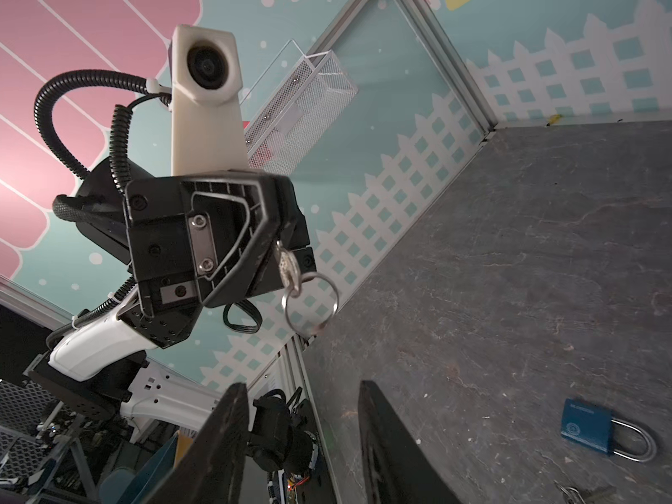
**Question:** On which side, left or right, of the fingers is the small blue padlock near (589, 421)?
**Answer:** right

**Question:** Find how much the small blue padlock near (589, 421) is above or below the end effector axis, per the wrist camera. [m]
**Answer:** down by 0.188

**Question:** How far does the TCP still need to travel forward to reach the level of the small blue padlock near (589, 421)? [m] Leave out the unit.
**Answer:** 0.111

